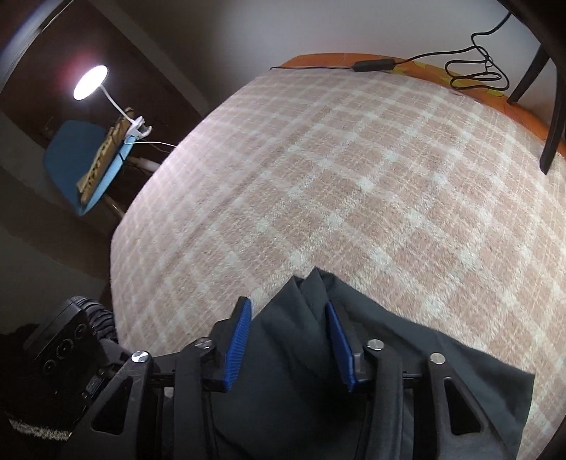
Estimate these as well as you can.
Question: camera to the point at (341, 72) distance pls
Tell me briefly.
Answer: The camera is 23.4 cm from the point at (341, 72).

Question: Guess how far the point at (214, 278) is from the lens. Tell me briefly.
Answer: Depth: 18.7 cm.

Question: From where this photo was taken, how far away is the pink-and-white plaid blanket at (354, 177)? Tell me briefly. (Use N/A if it's out of view.)
Answer: Maybe 16.1 cm.

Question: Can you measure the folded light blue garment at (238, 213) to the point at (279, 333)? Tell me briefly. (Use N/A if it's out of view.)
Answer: N/A

